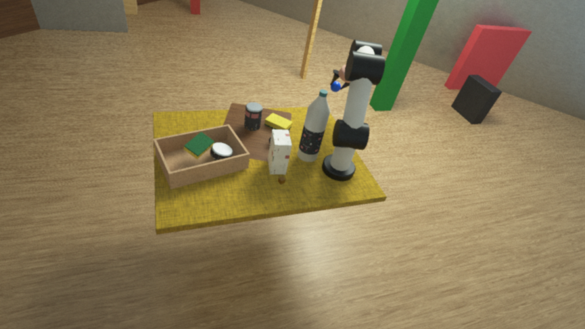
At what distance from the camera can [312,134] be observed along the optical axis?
1269 mm

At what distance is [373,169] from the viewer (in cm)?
236.0

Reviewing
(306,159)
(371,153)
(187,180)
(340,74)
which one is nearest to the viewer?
(187,180)

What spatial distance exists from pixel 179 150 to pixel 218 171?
0.689ft

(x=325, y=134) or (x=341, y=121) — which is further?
(x=325, y=134)

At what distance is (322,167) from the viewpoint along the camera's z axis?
1328mm

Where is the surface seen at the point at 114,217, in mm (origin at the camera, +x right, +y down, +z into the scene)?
(-942, 279, 1701)

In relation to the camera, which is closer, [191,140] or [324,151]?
[191,140]

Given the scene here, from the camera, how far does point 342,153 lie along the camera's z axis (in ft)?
4.092

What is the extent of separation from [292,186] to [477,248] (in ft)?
4.587

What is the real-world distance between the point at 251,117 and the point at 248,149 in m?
0.150

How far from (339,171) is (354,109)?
0.870 ft

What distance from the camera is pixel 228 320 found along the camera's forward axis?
4.638ft

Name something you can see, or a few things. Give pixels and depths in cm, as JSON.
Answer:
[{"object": "sponge", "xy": [199, 145], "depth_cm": 120.2}, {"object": "bottle", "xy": [314, 128], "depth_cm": 124.9}, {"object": "box", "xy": [279, 151], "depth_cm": 119.6}]

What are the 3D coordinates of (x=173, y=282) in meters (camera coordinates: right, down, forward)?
(-0.554, 0.551, 1.496)

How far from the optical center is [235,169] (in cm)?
123.7

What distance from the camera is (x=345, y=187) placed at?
1287mm

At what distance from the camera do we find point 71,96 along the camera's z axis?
2.401 metres
